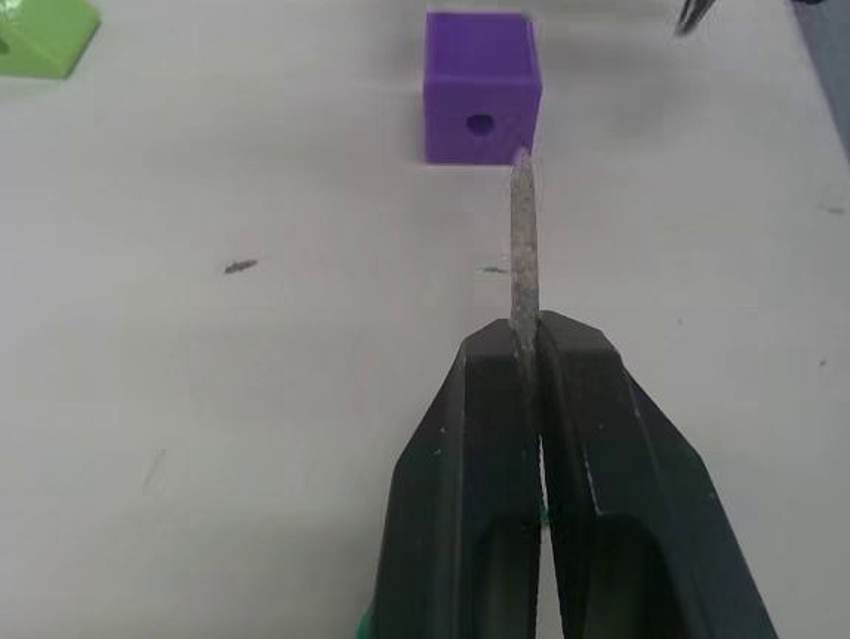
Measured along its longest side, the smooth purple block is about 3.9 cm.
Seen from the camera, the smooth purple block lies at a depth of 14.4 cm.
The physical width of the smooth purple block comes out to 2.8 cm.
